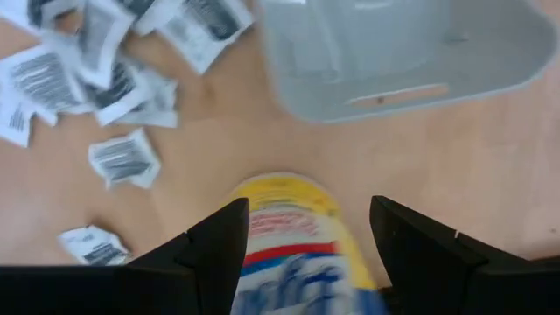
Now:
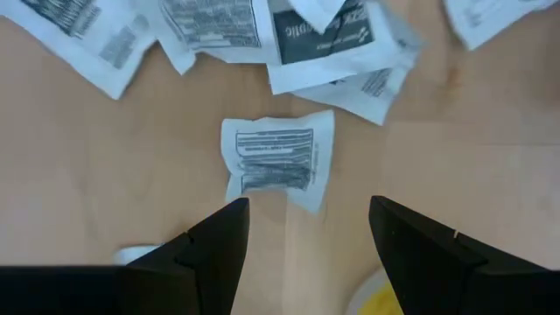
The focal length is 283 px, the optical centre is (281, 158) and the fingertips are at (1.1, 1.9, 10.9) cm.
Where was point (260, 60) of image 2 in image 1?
[88, 110]
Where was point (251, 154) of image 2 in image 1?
[106, 161]
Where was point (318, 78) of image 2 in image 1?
[119, 113]
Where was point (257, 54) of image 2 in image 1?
[85, 107]
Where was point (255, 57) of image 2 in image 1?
[85, 108]
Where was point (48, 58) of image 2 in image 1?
out of view
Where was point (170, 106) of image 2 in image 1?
[56, 144]
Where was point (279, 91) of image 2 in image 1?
[104, 124]
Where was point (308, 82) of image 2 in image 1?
[115, 116]
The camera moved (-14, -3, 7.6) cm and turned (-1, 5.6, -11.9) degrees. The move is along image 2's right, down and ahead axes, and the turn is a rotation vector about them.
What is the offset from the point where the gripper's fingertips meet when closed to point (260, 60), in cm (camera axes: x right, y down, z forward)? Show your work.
Match in image 1: (88, 110)
Lens distortion: small
Without the rotation = (88, 110) rotated by (1, -5.6, 11.9) degrees = (60, 56)
Disparity in x = 60 − 260 = -200 px
Pixels from centre = 60 − 281 = -221 px
Depth = (focal length × move right − pixels from centre × move ahead) ÷ disparity = (283 × (-14) − (-221) × 7.6) ÷ (-200) = (-3962 − (-1679.6)) ÷ (-200) = -2282.4 ÷ (-200) = 11.4 cm
Right of the camera = (x − centre x) × depth ÷ focal length = (260 − 281) × 11.4 ÷ 283 = -0.8 cm
Down from the camera = (y − centre y) × depth ÷ focal length = (60 − 158) × 11.4 ÷ 283 = -3.9 cm
From the fingertips = (right, down, depth) − fingertips = (-0.8, -3.9, 11.4) − (1.1, 1.9, 10.9) = (-1.9, -5.8, 0.5) cm
Between the fingers? no
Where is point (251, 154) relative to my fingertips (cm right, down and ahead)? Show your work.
Match in image 1: (106, 161)
Lens distortion: small
Without the rotation = (106, 161) rotated by (1, -5.6, 11.9) degrees = (69, 114)
Disparity in x = 69 − 251 = -182 px
Pixels from centre = 69 − 281 = -212 px
Depth = (focal length × move right − pixels from centre × move ahead) ÷ disparity = (283 × (-14) − (-212) × 7.6) ÷ (-182) = (-3962 − (-1611.2)) ÷ (-182) = -2350.8 ÷ (-182) = 12.9 cm
Right of the camera = (x − centre x) × depth ÷ focal length = (251 − 281) × 12.9 ÷ 283 = -1.4 cm
Down from the camera = (y − centre y) × depth ÷ focal length = (154 − 158) × 12.9 ÷ 283 = -0.2 cm
From the fingertips = (right, down, depth) − fingertips = (-1.4, -0.2, 12.9) − (1.1, 1.9, 10.9) = (-2.5, -2.1, 2.0) cm
Between the fingers? no
